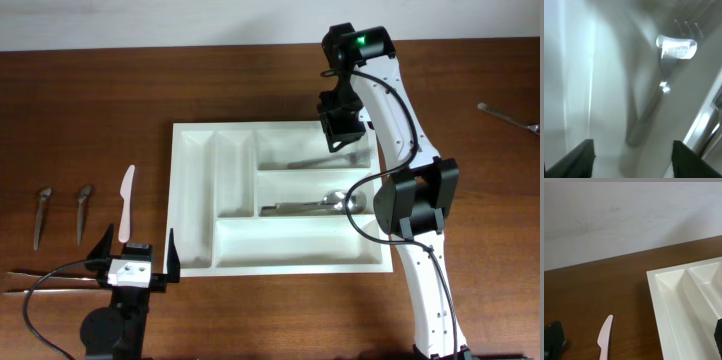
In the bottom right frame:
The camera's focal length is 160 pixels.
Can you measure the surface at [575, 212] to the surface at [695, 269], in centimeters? Straight line: 43.8 centimeters.
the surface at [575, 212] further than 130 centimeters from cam no
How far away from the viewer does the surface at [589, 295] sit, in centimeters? The surface at [589, 295] sits about 43.9 centimeters away.
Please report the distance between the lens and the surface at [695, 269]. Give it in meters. That's 0.365 meters.
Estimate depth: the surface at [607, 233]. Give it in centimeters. Depth: 59.2 centimeters.
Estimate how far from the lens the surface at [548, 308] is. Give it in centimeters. 43.0 centimeters or so.
